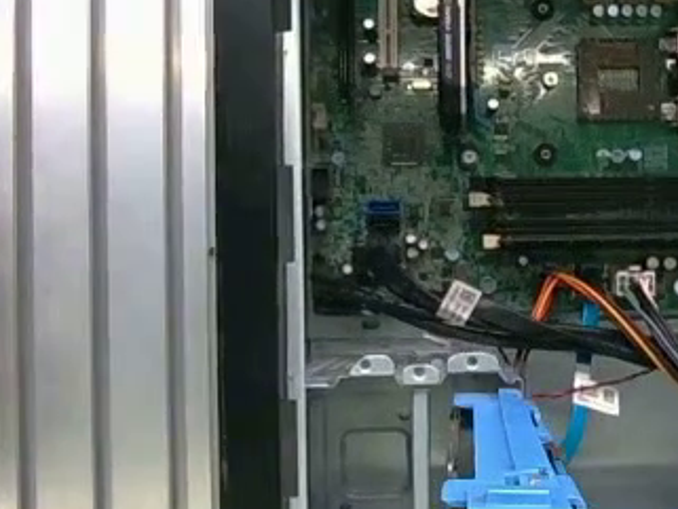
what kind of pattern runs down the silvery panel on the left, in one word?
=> stripes
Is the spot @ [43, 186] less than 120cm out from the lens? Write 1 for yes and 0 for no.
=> 1
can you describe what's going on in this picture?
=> it's a view into an opened computer case, with a green circuit board at the top right and a bundle of black cables running below it. there are also some orange and blue cables, and a bright blue bracket near the bottom. a ridged silvery surface fills the left side.
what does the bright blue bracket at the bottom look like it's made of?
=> it looks like it's made of plastic.
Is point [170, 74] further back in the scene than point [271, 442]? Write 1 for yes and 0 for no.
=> 1
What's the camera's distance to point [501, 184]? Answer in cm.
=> 41.1cm
